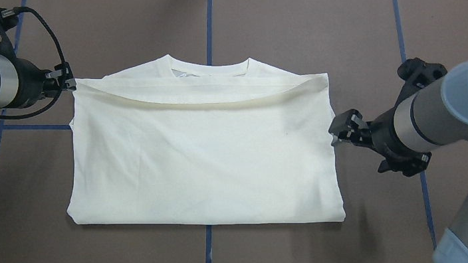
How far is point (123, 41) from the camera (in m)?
0.973
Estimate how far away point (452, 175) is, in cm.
86.3
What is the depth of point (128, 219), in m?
0.820
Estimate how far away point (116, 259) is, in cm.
80.8
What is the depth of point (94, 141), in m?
0.863
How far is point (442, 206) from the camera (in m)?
0.849
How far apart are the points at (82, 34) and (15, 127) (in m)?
0.243
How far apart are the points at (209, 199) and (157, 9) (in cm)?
45.0
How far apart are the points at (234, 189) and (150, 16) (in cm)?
43.0
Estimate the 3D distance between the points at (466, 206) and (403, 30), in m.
0.569
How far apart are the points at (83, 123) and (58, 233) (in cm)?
21.2
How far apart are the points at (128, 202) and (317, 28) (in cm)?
54.0
